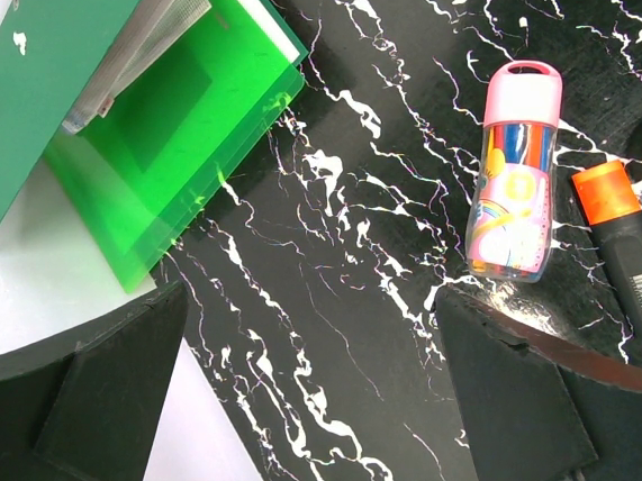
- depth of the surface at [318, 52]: 371 mm
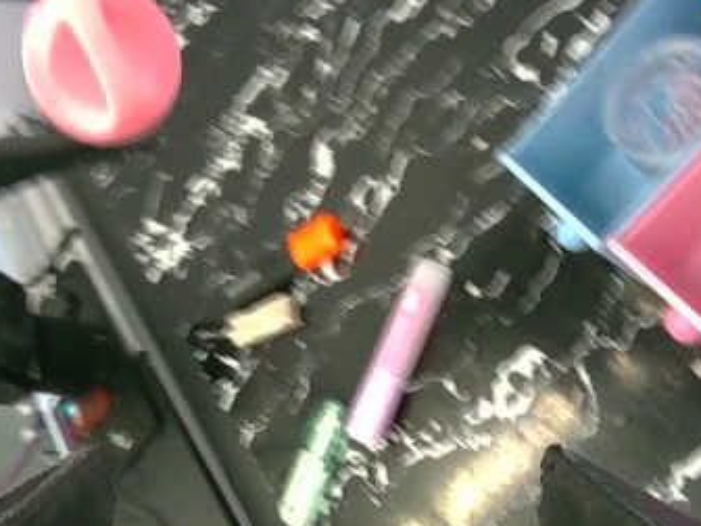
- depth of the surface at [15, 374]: 574 mm
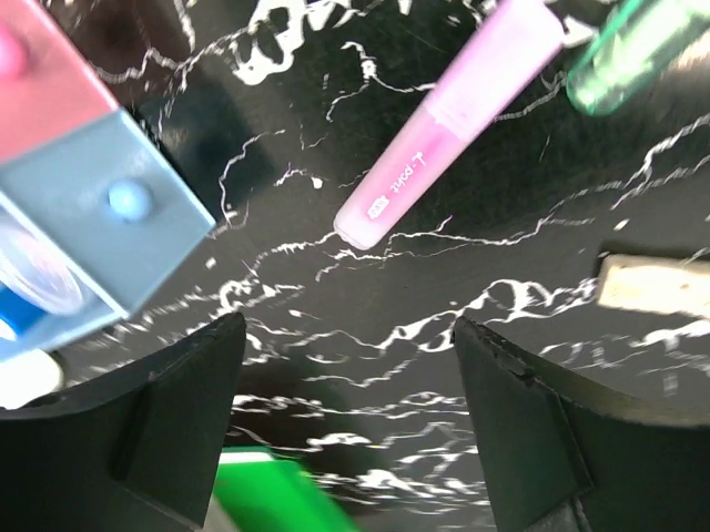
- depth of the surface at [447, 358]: 248 mm
